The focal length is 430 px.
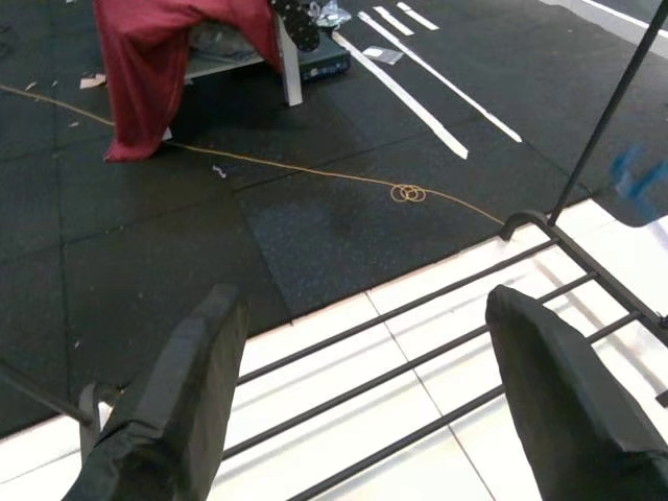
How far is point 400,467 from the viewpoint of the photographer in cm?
74.7

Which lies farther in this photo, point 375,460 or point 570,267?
point 570,267

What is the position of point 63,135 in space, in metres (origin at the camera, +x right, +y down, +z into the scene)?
(-0.820, -0.348, 1.272)

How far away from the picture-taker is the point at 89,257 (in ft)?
3.264

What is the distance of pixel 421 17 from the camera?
70.81 inches

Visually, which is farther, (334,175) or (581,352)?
(334,175)

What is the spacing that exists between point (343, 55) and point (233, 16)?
54.3 cm

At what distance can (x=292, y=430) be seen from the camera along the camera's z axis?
0.785m

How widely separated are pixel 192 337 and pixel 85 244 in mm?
1099

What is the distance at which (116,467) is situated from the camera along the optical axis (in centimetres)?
7.8

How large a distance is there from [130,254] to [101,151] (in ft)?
1.373

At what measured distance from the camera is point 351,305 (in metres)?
0.940

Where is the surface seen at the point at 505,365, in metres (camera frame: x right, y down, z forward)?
(0.039, 0.027, 0.100)

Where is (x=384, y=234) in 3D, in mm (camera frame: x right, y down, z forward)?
(116, -42, 1052)

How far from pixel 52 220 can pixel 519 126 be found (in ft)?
4.444

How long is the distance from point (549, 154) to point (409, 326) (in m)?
0.745

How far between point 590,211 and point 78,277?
128.9 cm

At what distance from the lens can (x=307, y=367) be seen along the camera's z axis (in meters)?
0.856

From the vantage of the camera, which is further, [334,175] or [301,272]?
[334,175]

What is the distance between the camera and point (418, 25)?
5.740ft

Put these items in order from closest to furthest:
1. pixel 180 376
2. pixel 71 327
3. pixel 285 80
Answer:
pixel 180 376 → pixel 71 327 → pixel 285 80

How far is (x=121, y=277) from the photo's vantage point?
3.155ft

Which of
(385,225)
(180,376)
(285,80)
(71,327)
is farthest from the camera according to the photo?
(285,80)
